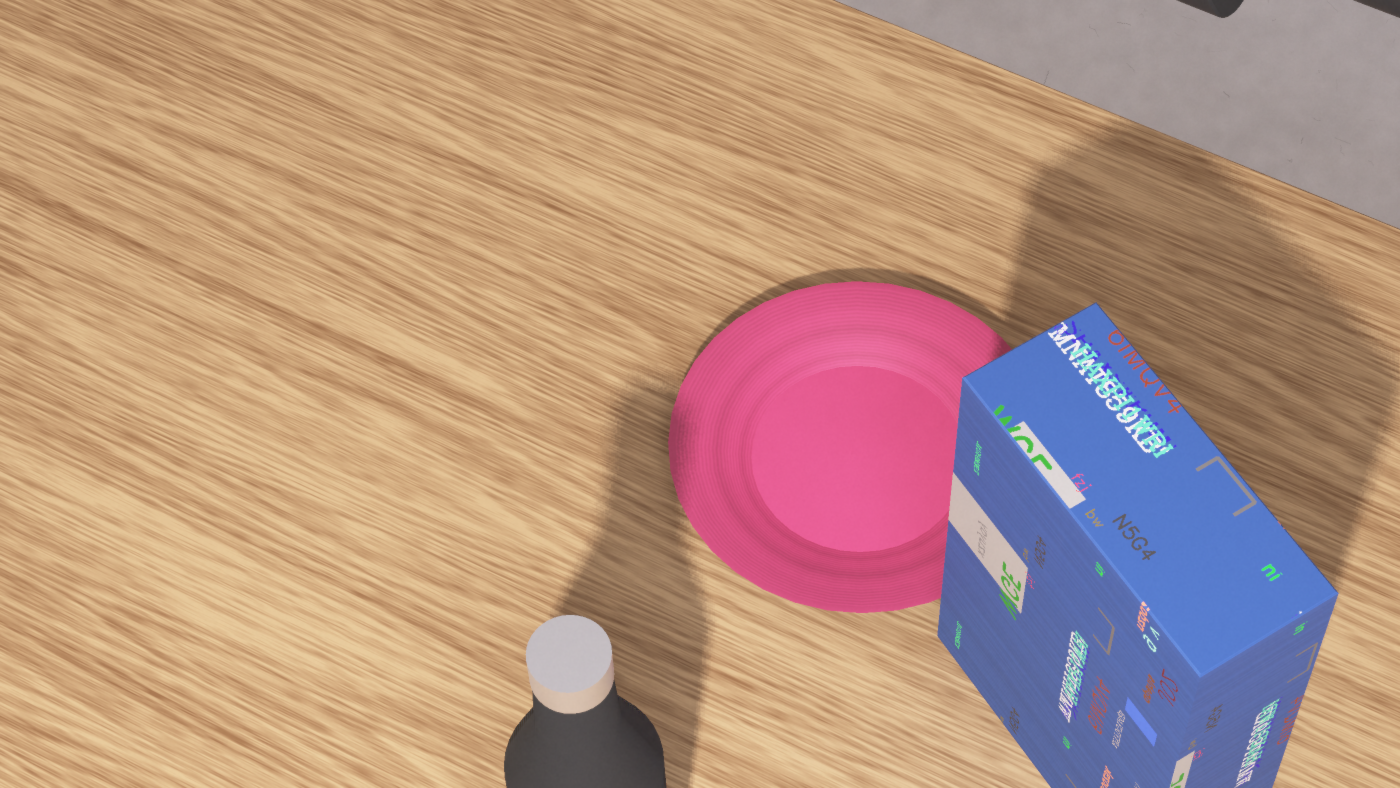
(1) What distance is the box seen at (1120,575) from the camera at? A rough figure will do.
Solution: about 1.1 metres
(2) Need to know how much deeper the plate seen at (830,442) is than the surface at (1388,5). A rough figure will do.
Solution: about 0.2 metres
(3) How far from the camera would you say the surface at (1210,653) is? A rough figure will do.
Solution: about 1.1 metres
